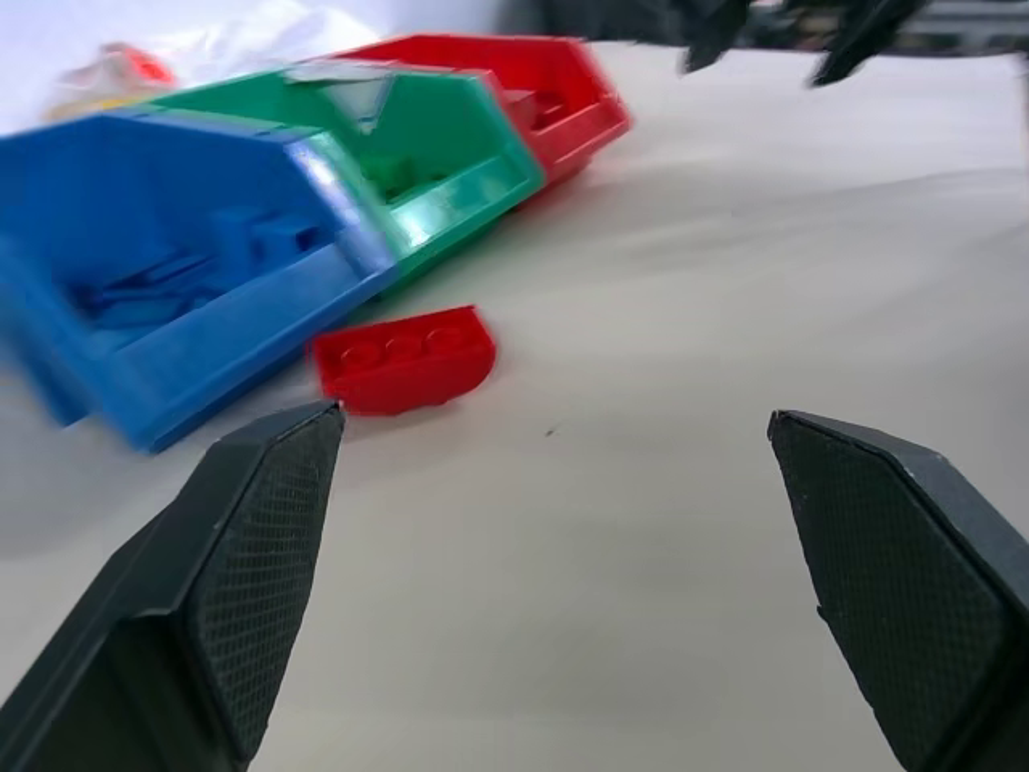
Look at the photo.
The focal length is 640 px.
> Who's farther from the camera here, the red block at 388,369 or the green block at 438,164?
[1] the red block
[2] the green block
[2]
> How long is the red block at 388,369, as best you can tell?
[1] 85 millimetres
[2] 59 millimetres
[2]
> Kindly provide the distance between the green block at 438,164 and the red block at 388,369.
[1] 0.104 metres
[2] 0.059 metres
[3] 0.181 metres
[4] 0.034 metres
[3]
